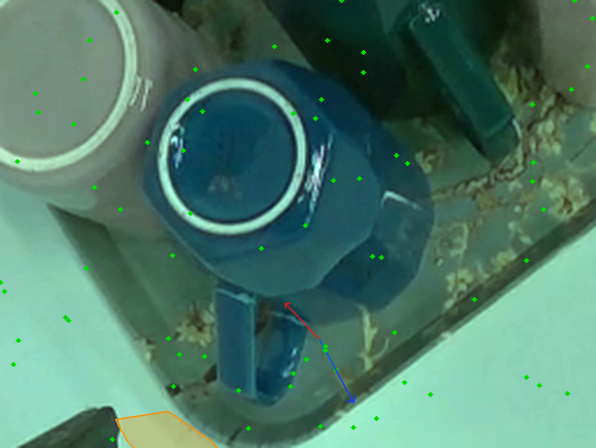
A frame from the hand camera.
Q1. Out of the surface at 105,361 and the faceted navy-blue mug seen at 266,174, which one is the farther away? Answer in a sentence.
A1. Checking the surface at 105,361 against the faceted navy-blue mug seen at 266,174, the farther from the camera turns out to be the surface at 105,361.

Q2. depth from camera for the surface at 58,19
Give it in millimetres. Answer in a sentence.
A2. The scene depth at the surface at 58,19 is 334 millimeters.

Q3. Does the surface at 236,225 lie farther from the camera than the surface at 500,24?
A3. No

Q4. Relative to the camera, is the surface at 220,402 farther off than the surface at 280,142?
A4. Yes

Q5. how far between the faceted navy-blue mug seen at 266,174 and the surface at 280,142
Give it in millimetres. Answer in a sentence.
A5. The real-world distance between the faceted navy-blue mug seen at 266,174 and the surface at 280,142 is approximately 10 millimeters.

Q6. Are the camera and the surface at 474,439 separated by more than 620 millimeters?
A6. No

